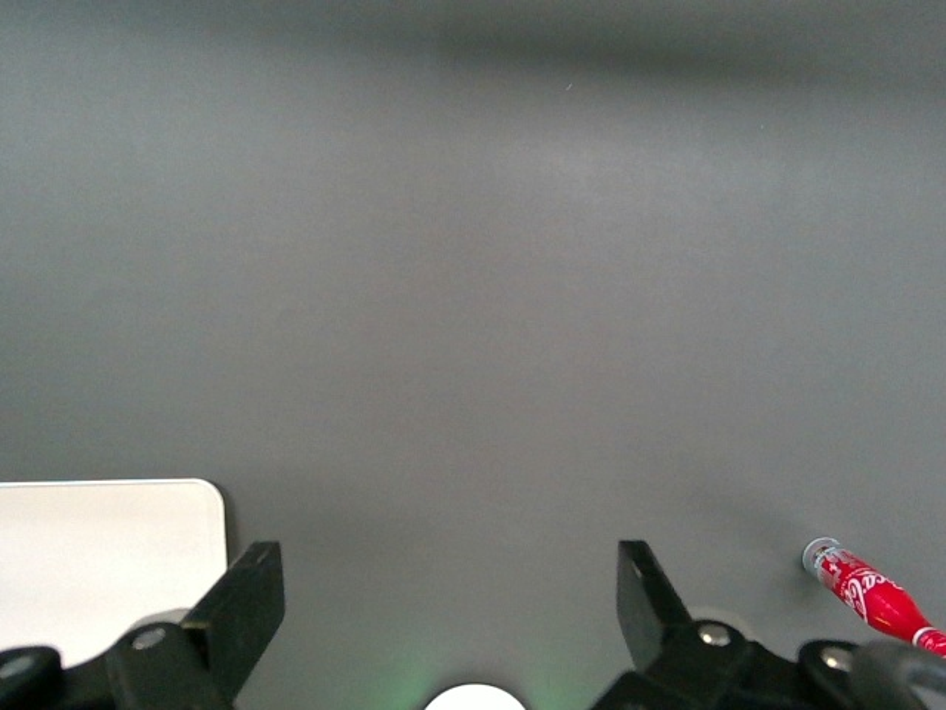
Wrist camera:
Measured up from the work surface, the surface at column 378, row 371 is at 0 centimetres.
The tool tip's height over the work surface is 50 centimetres.
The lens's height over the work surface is 65 centimetres.
